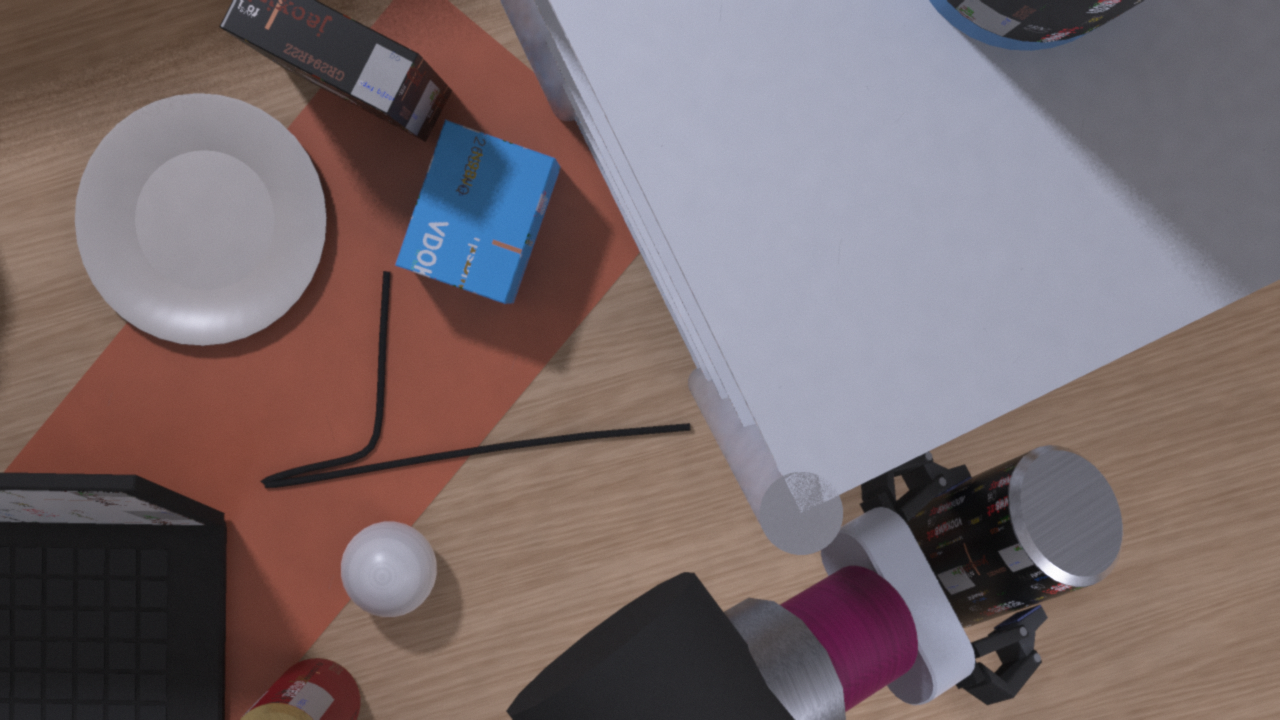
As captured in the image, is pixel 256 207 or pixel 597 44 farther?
pixel 256 207

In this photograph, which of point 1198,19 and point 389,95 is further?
point 389,95

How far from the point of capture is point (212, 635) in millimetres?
1116

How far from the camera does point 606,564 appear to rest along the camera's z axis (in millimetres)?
1127

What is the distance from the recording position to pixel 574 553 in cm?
112.7

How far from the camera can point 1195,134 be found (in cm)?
43.9

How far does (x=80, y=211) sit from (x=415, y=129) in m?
0.217

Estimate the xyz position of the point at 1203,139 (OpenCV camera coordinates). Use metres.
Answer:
(0.134, -0.053, 0.439)

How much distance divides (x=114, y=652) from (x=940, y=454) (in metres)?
0.516

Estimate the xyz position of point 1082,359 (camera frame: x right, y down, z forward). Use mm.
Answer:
(106, 0, 440)

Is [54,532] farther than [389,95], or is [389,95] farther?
[54,532]

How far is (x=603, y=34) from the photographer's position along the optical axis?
43.8cm

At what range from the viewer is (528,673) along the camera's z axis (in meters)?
1.129

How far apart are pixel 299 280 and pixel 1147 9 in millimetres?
744

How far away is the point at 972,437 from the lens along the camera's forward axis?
1.124m

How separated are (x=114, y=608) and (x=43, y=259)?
21.7 centimetres

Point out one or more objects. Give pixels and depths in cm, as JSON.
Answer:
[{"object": "ball", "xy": [388, 569], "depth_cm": 107.0}, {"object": "plate", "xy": [200, 219], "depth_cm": 111.5}]

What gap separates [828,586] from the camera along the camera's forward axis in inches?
35.16
